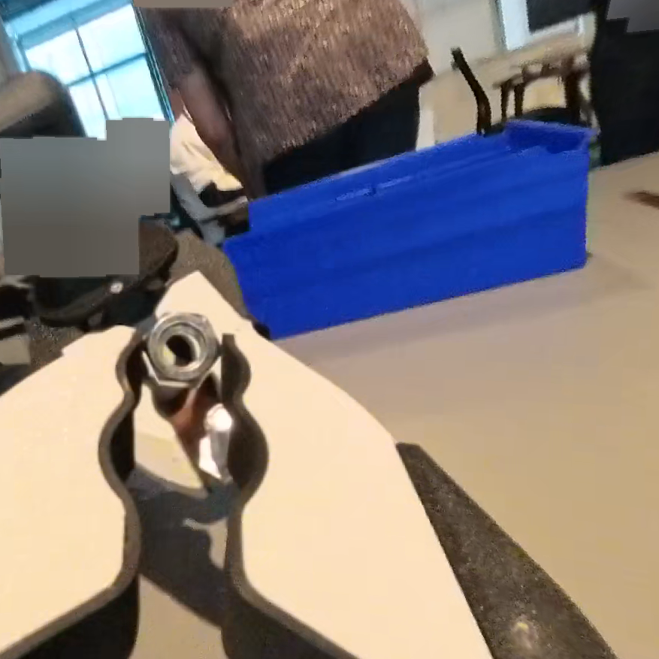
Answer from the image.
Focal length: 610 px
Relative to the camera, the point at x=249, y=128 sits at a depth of 130.5 centimeters.
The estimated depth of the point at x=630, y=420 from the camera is 33.1 centimeters.
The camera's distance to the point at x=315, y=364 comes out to 48.3 centimeters.
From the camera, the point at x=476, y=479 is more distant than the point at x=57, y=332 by 6.4 centimeters.
